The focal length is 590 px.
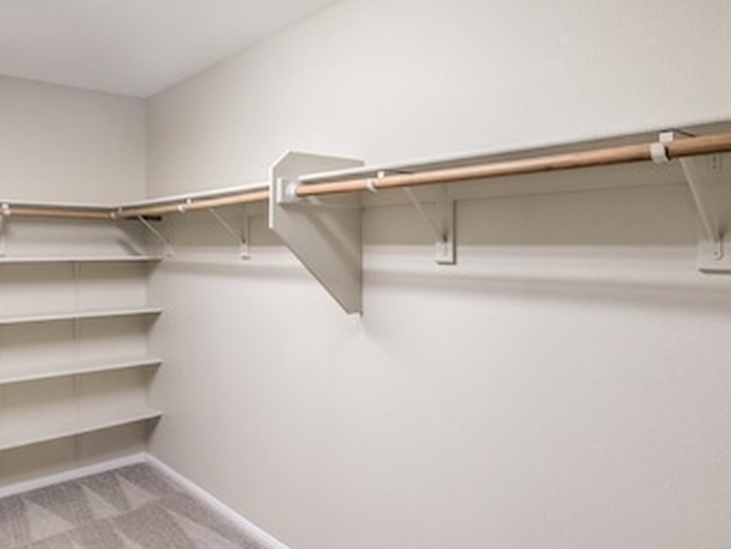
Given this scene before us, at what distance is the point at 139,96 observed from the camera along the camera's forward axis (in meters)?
4.05

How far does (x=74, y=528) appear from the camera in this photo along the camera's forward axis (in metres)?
3.22

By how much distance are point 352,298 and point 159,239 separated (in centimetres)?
203

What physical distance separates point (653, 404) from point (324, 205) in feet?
4.32

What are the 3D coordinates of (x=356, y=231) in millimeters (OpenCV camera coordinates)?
(-18, -172, 2311)

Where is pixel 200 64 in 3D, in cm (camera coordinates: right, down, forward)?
(-87, -115, 332)

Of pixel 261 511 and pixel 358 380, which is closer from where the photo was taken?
pixel 358 380

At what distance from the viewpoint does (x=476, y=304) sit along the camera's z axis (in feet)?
6.17

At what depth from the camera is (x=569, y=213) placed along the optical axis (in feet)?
5.24

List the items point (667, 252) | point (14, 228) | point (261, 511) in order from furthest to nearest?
point (14, 228)
point (261, 511)
point (667, 252)

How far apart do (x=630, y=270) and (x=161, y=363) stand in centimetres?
320

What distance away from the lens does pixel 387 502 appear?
2.25m

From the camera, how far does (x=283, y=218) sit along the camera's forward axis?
2.10 m

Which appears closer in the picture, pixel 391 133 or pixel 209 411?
pixel 391 133

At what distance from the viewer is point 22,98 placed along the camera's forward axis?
3713 millimetres

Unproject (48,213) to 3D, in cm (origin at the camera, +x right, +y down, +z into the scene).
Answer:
(-176, -35, 358)

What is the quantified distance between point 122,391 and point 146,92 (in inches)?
76.2

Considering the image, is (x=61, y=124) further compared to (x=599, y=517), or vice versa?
(x=61, y=124)

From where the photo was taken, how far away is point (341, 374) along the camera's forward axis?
8.03 ft

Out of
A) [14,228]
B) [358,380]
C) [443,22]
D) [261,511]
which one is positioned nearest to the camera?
[443,22]

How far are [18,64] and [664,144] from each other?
3506 mm

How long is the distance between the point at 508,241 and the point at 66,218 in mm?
3026

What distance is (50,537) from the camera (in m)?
3.15
